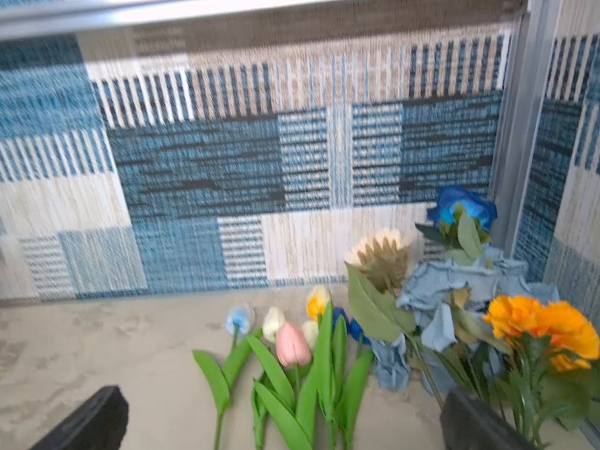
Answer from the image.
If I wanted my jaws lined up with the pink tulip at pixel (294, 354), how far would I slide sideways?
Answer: Right by 0.014 metres
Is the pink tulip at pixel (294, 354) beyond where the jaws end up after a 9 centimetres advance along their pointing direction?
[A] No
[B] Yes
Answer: [B]
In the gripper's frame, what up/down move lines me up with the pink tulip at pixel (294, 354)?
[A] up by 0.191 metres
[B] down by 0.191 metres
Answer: [B]
